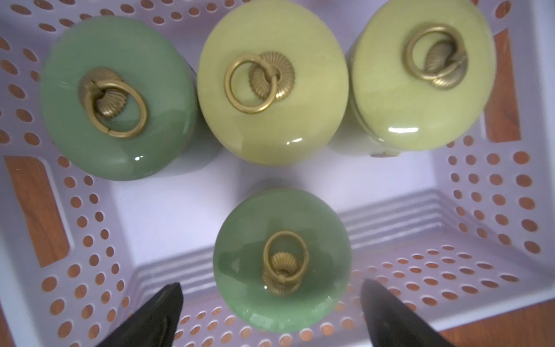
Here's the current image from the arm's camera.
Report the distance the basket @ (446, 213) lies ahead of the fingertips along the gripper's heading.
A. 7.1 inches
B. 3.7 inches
B
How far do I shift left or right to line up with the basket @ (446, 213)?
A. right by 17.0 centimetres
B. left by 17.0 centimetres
A
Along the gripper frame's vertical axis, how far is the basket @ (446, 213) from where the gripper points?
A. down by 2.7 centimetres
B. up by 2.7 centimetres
A
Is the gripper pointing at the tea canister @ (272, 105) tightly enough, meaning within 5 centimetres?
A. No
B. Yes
A
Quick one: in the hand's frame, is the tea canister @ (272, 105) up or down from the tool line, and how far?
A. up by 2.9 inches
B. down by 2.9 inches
A
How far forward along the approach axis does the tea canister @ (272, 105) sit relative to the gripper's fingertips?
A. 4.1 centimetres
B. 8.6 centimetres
A
